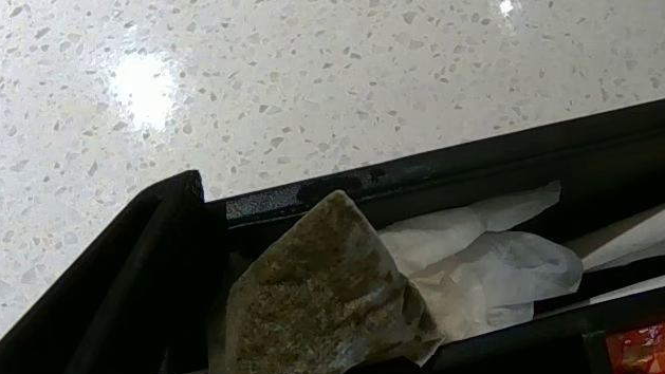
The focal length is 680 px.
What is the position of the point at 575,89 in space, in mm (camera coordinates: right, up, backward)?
(88, 35, -239)

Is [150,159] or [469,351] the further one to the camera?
[150,159]

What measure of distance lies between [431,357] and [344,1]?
0.545 feet

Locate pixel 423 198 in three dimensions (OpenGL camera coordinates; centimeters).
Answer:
(1.8, -0.2, -13.3)

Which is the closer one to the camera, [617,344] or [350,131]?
[617,344]

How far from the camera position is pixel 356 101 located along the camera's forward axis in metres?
0.240

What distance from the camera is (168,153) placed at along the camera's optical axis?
236 mm

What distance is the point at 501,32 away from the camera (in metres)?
0.249

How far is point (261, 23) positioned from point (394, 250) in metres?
0.144

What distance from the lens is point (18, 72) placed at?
0.254m

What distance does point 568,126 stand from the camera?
133mm

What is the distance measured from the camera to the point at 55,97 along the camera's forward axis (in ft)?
0.816

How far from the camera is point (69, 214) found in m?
0.231

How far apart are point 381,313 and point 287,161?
0.413 feet

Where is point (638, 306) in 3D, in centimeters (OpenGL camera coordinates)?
(6.2, -2.4, -13.0)

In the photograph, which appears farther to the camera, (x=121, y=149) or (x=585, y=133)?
(x=121, y=149)

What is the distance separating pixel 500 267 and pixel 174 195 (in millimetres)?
67

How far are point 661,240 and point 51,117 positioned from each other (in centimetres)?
20.0

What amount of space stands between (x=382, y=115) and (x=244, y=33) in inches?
2.33

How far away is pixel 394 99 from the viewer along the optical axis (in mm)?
240

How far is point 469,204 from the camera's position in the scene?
0.139 meters
